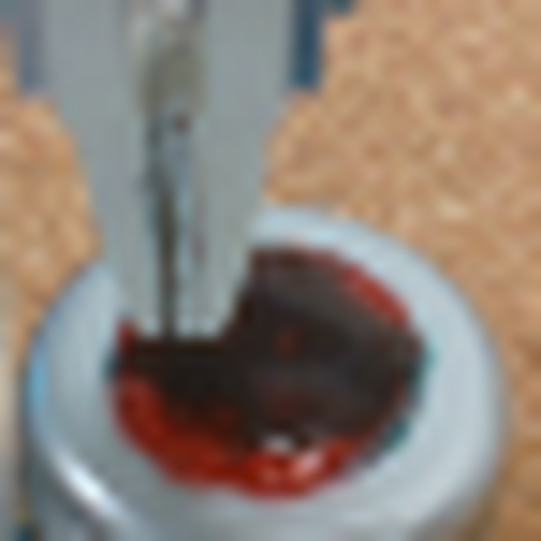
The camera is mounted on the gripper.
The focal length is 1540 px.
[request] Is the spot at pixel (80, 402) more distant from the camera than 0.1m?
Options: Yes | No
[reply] Yes
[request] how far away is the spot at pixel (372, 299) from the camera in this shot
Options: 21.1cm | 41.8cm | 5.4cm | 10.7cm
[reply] 21.1cm
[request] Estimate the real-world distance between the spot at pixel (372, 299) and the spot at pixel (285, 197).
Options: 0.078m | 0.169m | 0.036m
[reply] 0.078m
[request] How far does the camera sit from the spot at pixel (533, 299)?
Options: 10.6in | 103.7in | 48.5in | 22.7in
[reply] 10.6in
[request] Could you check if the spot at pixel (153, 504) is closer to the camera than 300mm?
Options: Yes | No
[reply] Yes
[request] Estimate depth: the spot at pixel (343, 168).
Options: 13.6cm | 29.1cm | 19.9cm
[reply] 29.1cm
